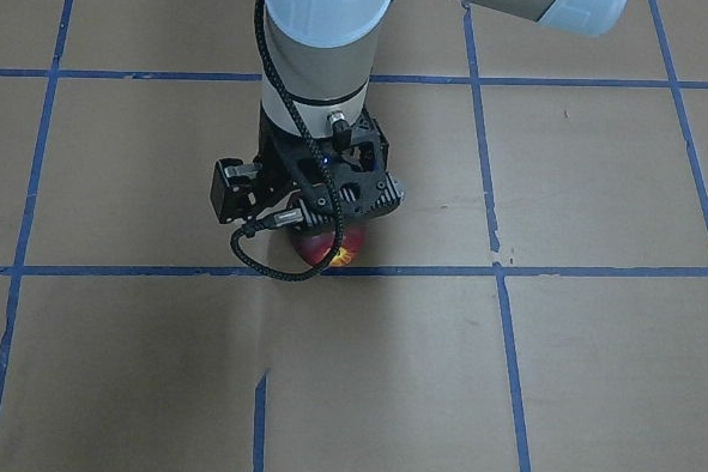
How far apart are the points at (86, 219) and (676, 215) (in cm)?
63.0
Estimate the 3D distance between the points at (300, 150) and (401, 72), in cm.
40.4
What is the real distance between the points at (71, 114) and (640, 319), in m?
0.65
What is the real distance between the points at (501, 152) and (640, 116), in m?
0.18
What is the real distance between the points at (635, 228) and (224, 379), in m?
0.46
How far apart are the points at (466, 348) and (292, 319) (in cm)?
17.4
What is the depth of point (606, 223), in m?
0.90
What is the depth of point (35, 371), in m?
0.80
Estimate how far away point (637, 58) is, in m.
1.01
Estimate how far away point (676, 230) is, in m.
0.90
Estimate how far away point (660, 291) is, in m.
0.86
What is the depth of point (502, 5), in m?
0.58
